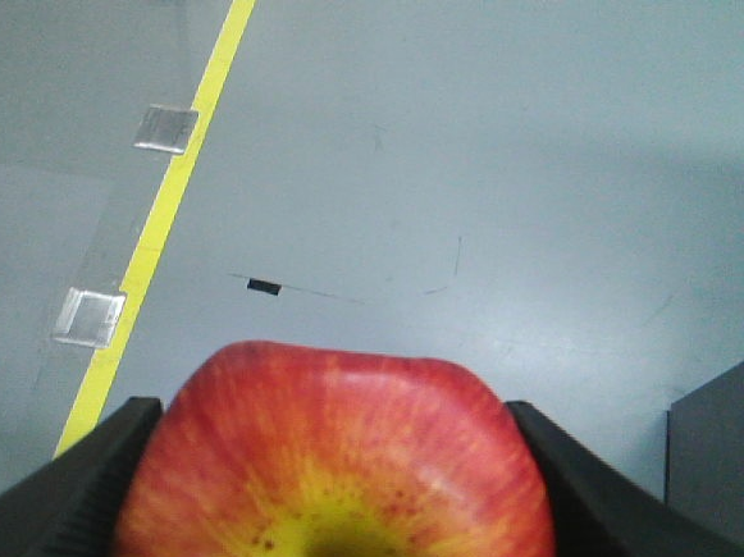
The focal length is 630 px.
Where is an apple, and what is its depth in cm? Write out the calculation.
Location: (313, 480)
Edge pixels: (133, 478), (541, 478)
Apparent size = 541 - 133 = 408 px
Physical size ~ 6.6 cm
Depth = focal length * physical size / apparent size = 630 * 6.6 / 408 = 10.2 cm
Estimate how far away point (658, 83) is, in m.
1.308
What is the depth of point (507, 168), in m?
1.260
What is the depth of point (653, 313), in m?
1.109
